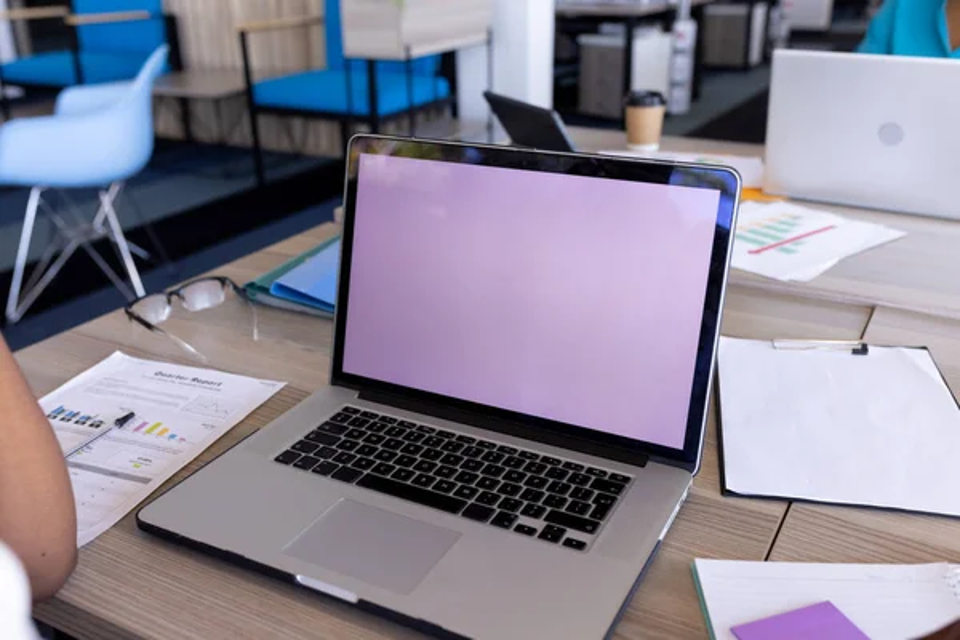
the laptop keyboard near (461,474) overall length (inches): 10
